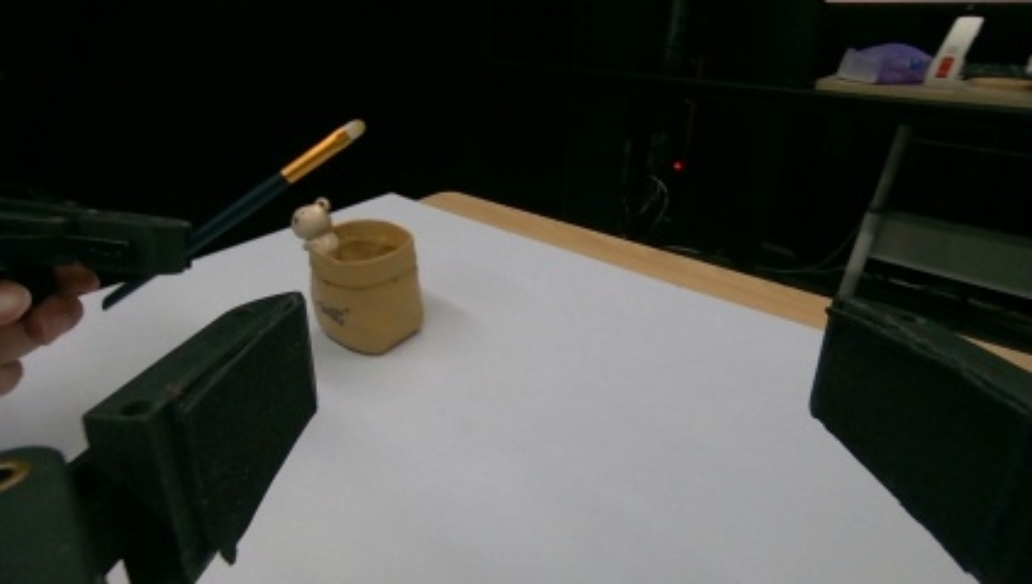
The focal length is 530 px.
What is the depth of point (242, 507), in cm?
7.0
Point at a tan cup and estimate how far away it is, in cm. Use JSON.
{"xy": [366, 298], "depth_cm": 36.0}
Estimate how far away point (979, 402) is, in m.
0.064
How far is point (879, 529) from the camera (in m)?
0.252
